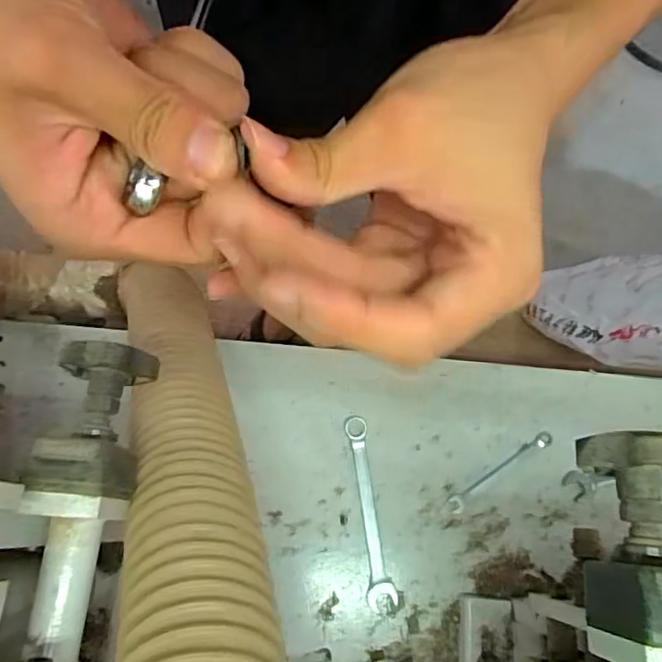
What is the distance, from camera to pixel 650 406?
66.0 centimetres

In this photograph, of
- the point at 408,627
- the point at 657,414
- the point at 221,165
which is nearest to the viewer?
the point at 221,165

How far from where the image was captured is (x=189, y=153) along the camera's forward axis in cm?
16.5

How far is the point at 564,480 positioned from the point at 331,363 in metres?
0.300

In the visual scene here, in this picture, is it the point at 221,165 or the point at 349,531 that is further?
the point at 349,531

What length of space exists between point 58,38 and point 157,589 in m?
0.253

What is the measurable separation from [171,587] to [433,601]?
38.7cm

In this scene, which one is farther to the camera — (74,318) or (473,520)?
(74,318)

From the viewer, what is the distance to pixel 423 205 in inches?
7.05

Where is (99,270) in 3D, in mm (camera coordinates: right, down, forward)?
(-299, -78, 728)

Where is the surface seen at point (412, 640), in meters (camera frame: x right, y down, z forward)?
(0.084, 0.319, 0.581)

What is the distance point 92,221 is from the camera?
0.180m

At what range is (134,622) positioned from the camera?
280 millimetres

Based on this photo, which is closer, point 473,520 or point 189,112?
point 189,112

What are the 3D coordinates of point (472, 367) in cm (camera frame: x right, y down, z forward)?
(17.0, 4.4, 68.0)

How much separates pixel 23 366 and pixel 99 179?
58.7 cm

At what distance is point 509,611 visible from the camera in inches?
22.35

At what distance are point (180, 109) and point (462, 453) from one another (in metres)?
0.547

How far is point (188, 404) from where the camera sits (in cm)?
46.2

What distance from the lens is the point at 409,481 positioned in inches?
25.08

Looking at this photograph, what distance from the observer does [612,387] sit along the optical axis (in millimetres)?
673

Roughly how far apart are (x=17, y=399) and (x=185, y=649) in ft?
1.656

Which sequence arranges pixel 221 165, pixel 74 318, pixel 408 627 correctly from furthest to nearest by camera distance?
pixel 74 318, pixel 408 627, pixel 221 165
